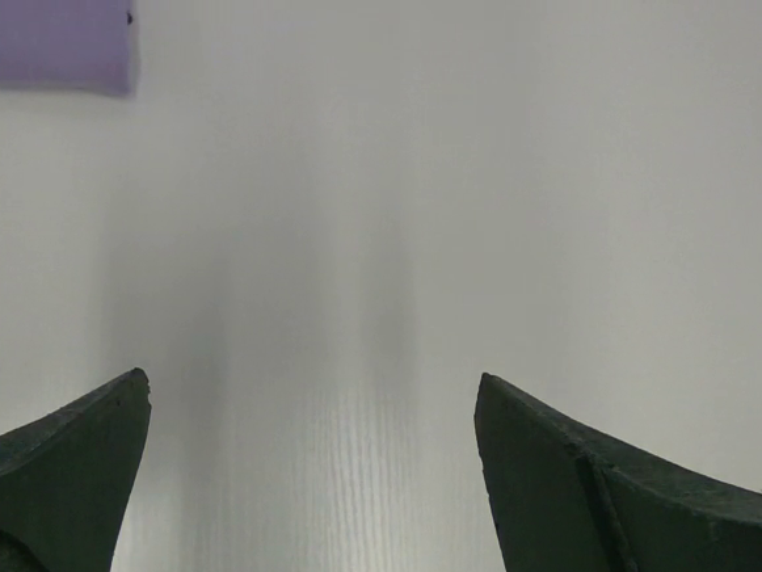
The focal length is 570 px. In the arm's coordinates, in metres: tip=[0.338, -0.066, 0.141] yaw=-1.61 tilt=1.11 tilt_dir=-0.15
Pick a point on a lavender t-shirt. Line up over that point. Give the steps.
Lavender t-shirt: at (33, 45)
Going straight down, the gripper lands at: (249, 409)
Gap right in the image ≈ -0.114 m
Gap up in the image ≈ 0.172 m
Image right, in the arm's axes = (cos(yaw), sin(yaw)) = (cos(-1.61), sin(-1.61)) = (-0.039, -0.999)
Image up, in the arm's axes = (-sin(yaw), cos(yaw)) = (0.999, -0.039)
Move = gap right · image right + gap up · image up = -0.114 · (-0.039, -0.999) + 0.172 · (0.999, -0.039) = (0.176, 0.107) m
New position = tip + move = (0.338, -0.066) + (0.176, 0.107) = (0.514, 0.041) m
Distance to move = √(0.176² + 0.107²) = 0.206 m
Lined up before moving (within 0.02 m)? 0.206 ≥ 0.02, so no
